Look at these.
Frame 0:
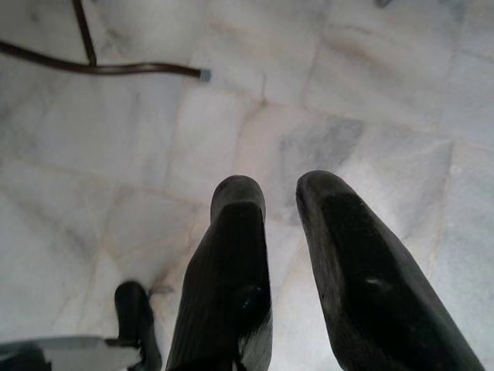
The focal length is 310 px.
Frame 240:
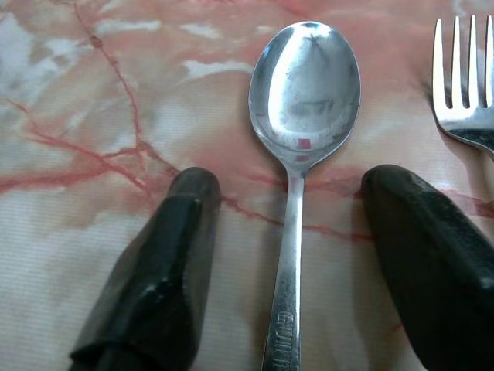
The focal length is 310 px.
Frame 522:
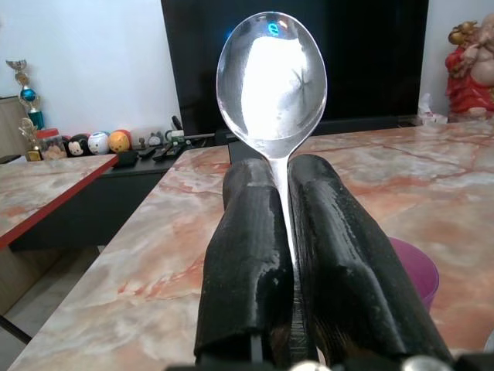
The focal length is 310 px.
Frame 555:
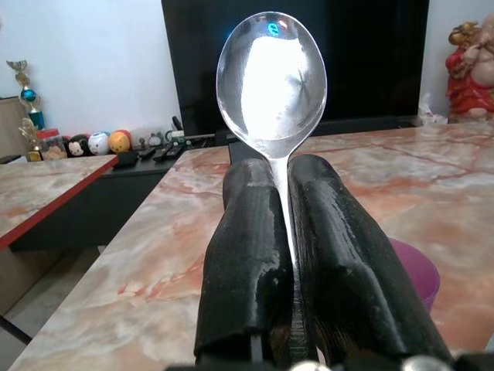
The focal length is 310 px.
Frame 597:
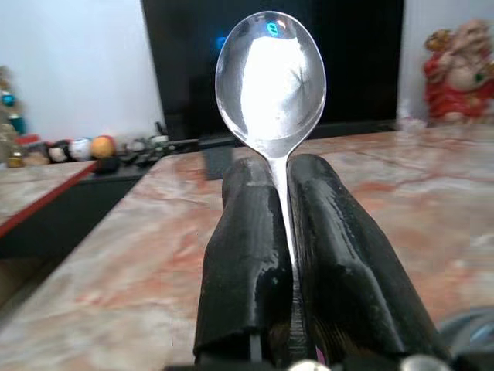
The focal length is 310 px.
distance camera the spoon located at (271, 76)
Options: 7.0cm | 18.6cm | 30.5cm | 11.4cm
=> 11.4cm
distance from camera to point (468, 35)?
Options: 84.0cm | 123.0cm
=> 123.0cm
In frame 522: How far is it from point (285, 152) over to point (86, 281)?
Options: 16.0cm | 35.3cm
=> 35.3cm
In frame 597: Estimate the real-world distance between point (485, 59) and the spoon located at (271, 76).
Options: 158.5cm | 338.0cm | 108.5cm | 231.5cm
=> 158.5cm
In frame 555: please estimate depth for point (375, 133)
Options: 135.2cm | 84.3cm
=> 84.3cm
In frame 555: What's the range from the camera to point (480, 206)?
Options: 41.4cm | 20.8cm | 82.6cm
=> 41.4cm
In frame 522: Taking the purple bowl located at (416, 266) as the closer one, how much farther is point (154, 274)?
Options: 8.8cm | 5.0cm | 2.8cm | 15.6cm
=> 15.6cm
